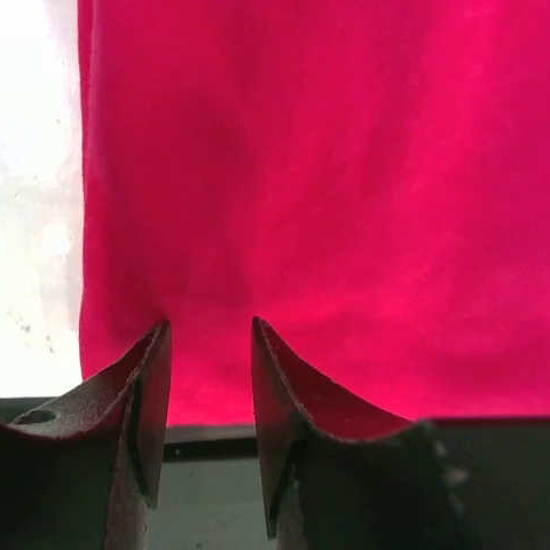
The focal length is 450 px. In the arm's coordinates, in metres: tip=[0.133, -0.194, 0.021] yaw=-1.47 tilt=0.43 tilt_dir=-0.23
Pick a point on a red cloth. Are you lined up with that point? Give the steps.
Red cloth: at (343, 171)
Spot straight below the gripper: (206, 321)
Error right in the image ≈ 0.041 m
Error up in the image ≈ 0.051 m
Image right, in the arm's axes = (cos(yaw), sin(yaw)) = (cos(-1.47), sin(-1.47)) = (0.101, -0.995)
Image up, in the arm's axes = (-sin(yaw), cos(yaw)) = (0.995, 0.101)
Move = error right × image right + error up × image up = 0.041 × (0.101, -0.995) + 0.051 × (0.995, 0.101) = (0.055, -0.036) m
Target = tip + move = (0.133, -0.194) + (0.055, -0.036) = (0.188, -0.230) m
Distance to move = √(0.055² + (-0.036)²) = 0.066 m
Lined up (within 0.02 m)? 0.066 ≥ 0.02, so no
